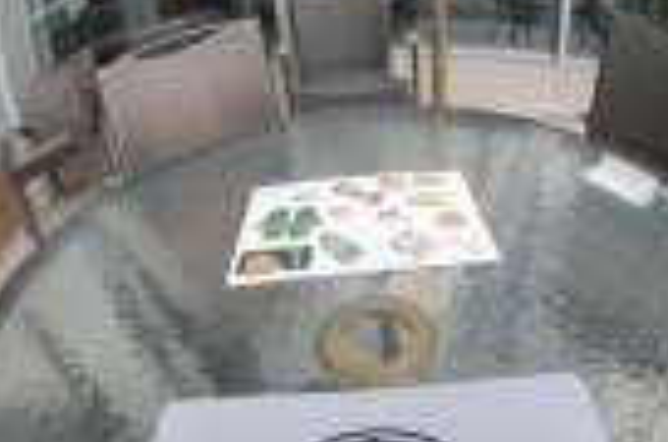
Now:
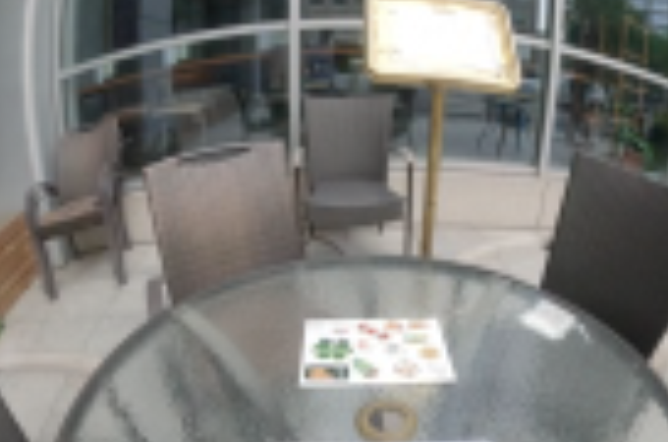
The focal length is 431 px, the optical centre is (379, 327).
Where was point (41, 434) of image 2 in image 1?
[24, 389]
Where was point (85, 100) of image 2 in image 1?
[59, 39]
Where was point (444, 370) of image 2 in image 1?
[478, 244]
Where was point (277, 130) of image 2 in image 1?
[265, 30]
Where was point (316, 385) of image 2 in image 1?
[255, 282]
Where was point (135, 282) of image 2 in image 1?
hidden
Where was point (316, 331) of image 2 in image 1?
[267, 201]
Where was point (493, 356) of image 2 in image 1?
[554, 223]
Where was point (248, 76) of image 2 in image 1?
out of view
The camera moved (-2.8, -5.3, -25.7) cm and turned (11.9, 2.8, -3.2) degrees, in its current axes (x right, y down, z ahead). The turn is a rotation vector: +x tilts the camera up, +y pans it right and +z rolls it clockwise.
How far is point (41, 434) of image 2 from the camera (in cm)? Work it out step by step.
Match in image 1: (24, 389)
Lens distortion: too large to triangulate
Depth by eye ≈ 131.6 cm
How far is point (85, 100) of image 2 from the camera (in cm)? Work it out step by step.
Match in image 1: (59, 39)
Lens distortion: too large to triangulate
Depth by eye ≈ 231.2 cm
